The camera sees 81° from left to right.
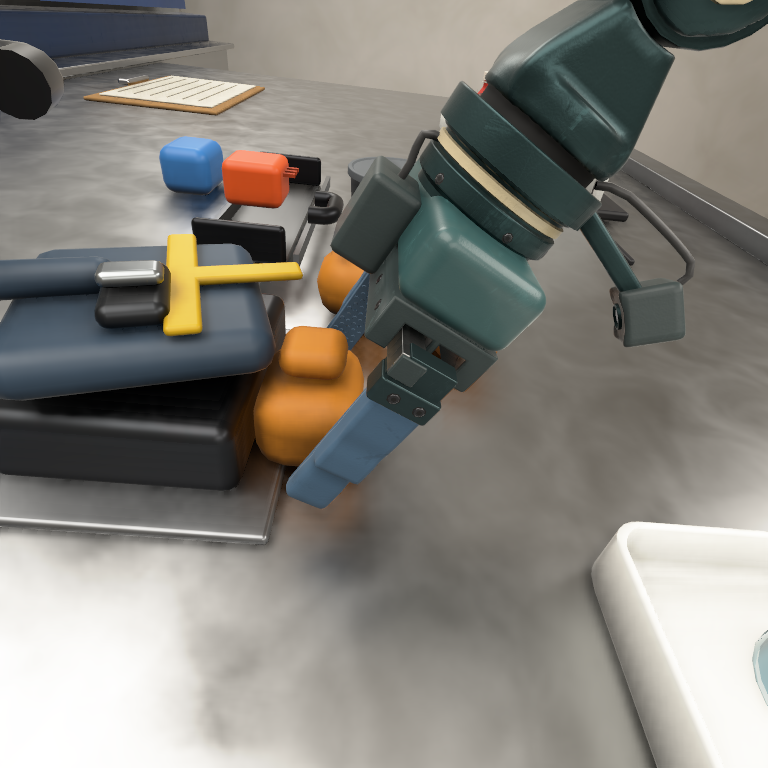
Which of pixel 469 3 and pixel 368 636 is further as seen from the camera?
pixel 469 3

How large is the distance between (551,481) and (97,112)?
1.076 m

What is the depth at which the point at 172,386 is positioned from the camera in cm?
22.3

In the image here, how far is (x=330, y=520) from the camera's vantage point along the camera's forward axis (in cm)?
22.5

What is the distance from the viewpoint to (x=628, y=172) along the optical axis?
91.8 centimetres

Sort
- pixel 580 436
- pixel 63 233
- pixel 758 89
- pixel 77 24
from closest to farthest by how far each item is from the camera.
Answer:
1. pixel 580 436
2. pixel 63 233
3. pixel 77 24
4. pixel 758 89

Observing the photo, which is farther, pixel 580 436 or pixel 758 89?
pixel 758 89

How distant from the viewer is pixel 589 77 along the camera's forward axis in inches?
5.45

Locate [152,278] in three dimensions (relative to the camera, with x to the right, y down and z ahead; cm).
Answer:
(-10.5, -4.8, 20.4)

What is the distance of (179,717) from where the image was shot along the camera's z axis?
0.517 ft

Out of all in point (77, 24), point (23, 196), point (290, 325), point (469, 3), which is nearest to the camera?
point (290, 325)

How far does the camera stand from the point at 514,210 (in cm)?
15.5

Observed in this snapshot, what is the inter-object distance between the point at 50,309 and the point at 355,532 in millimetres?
176

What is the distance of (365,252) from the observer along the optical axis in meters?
0.181

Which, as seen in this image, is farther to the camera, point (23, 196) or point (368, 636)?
point (23, 196)

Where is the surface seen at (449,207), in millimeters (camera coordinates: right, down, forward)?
(23, -61, 155)

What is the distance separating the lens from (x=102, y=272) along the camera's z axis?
7.80 inches

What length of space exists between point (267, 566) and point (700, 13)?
24.5cm

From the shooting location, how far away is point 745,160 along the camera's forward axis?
3.006m

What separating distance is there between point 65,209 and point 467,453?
20.23 inches

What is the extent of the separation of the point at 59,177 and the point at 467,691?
2.320 ft

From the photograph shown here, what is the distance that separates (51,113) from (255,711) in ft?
3.537

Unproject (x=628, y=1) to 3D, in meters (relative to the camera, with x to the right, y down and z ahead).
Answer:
(0.070, -0.109, 0.128)
